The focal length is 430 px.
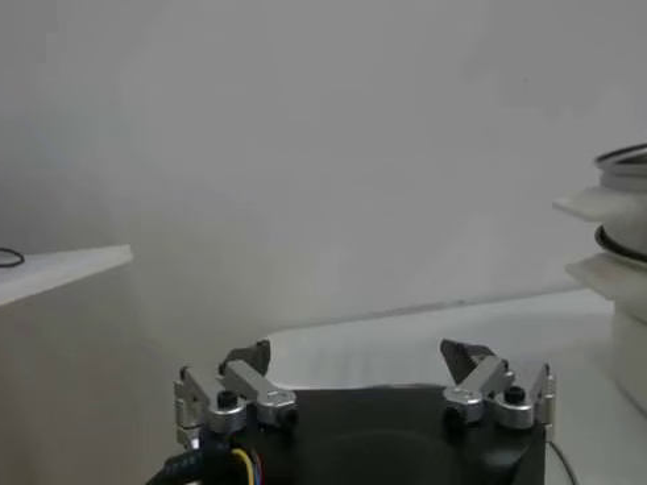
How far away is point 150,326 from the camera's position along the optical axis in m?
0.800

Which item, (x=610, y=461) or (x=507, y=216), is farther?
(x=507, y=216)

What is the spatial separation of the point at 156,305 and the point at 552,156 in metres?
0.707

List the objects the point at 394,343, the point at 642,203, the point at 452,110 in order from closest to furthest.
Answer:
the point at 642,203 → the point at 394,343 → the point at 452,110

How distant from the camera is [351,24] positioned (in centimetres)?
64.2

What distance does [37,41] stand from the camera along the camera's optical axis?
2.366 ft

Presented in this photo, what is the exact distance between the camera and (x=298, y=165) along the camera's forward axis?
69.7 centimetres

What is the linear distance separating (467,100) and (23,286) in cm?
60.5

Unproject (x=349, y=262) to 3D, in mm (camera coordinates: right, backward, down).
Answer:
(44, -716, 34)

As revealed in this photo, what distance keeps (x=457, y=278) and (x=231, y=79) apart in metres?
0.479

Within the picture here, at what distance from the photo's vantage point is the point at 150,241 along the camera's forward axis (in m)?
0.764

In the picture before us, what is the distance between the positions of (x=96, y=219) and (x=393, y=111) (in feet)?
1.782

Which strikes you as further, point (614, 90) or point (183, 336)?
point (183, 336)

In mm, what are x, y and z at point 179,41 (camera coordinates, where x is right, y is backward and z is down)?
(-226, -685, -315)

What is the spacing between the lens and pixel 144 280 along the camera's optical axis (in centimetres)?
78.2

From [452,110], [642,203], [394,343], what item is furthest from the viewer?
[452,110]

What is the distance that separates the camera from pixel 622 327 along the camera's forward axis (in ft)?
1.226

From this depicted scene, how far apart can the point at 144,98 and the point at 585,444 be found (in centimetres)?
74.4

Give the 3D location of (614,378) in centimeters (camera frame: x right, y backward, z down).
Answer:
(28.9, -41.7, 13.5)

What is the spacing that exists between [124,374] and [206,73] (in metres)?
0.574

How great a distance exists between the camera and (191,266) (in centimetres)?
76.2

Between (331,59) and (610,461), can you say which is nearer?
(610,461)

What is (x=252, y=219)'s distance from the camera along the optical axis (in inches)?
28.62
